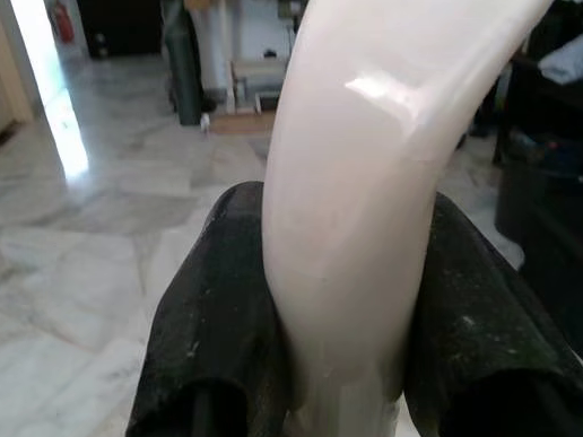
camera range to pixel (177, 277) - 67 mm
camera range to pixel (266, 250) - 60 mm
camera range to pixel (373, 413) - 70 mm
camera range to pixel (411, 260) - 57 mm
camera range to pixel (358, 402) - 67 mm
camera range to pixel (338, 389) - 65 mm
